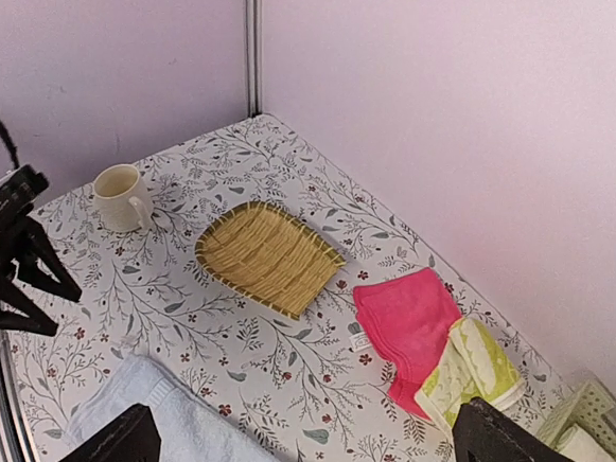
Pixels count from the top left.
Horizontally in the image, which side of the gripper is the yellow-green towel at (475, 368) on?
Options: right | left
right
which direction should the gripper slide sideways so it gets farther from the pink towel at (407, 313)?
Options: right | left
left
Hey, can you tell whether the gripper is left or right of the light blue towel at (209, 460) in this picture?
Options: left | right
right
